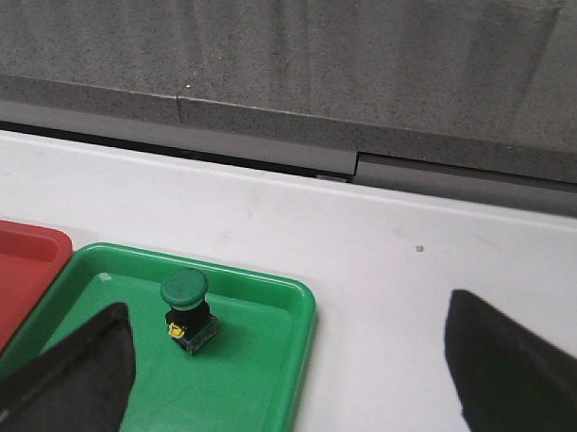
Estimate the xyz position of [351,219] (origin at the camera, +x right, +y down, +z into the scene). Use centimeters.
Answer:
(7.6, 0.4, 55.6)

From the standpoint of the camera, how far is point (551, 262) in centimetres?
51.6

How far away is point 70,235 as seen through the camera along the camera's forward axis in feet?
1.731

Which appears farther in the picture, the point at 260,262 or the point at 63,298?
the point at 260,262

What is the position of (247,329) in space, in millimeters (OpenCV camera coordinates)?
(-39, 108, 445)

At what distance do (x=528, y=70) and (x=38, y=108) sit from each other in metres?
0.660

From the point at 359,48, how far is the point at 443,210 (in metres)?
0.266

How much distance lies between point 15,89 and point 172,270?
34.2cm

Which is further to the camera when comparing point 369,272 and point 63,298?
point 369,272

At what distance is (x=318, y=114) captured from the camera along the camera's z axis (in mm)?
540

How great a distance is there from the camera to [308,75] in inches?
23.76

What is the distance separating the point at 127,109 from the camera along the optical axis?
0.583 metres

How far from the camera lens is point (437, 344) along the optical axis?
1.449 ft

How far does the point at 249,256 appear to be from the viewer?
51.0 cm

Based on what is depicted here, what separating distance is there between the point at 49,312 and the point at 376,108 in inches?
16.05

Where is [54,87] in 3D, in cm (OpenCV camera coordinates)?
(-29.4, -16.2, 58.2)

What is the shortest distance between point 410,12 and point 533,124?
33.2 cm

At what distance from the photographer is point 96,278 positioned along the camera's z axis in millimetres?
482

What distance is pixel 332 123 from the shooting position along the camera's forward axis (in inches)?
21.07

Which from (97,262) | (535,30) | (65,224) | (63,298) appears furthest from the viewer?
(535,30)

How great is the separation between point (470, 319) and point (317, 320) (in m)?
0.363

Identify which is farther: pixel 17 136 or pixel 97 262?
pixel 17 136

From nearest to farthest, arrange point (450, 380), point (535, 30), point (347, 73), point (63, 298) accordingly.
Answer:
point (450, 380), point (63, 298), point (347, 73), point (535, 30)
